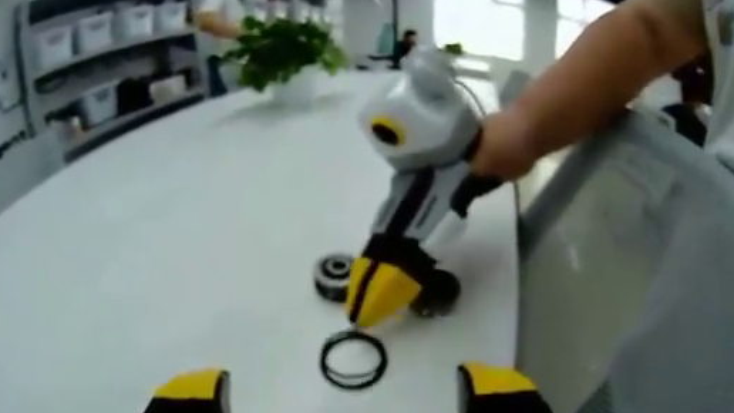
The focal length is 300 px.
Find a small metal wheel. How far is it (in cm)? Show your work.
Pixel: (332, 269)
Edges: (327, 299), (336, 254)
Size in the image = sqrt((336 - 327)^2 + (299 - 254)^2) = 46 px
Actual size: about 3.9 cm
Depth = focal length * actual size / size in the image = 300 * 3.9 / 46 = 25.4 cm
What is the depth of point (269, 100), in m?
1.014
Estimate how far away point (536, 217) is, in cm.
30.4
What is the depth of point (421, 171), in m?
0.227
